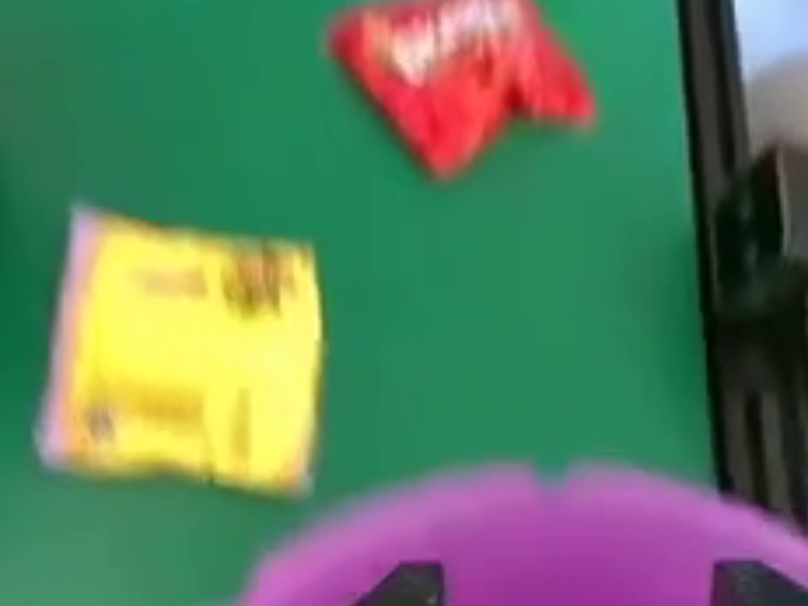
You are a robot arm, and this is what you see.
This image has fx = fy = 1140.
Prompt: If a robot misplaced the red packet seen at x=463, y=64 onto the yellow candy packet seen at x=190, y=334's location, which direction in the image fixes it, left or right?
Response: right

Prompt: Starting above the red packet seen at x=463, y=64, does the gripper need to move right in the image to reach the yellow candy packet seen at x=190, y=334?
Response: no

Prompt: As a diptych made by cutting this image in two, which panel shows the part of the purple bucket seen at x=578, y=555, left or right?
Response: right

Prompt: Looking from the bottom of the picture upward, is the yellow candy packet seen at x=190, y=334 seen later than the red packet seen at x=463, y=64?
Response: no

